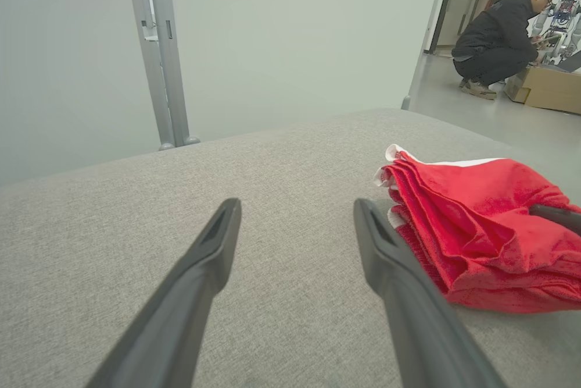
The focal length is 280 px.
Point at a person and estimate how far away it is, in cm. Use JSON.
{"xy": [498, 38], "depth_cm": 226.4}
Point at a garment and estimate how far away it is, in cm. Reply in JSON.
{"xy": [498, 237], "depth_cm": 20.2}
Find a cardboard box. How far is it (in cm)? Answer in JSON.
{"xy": [561, 88], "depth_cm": 239.0}
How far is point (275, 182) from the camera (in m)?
0.33
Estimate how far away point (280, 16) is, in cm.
72.7
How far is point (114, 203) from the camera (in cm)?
27.8
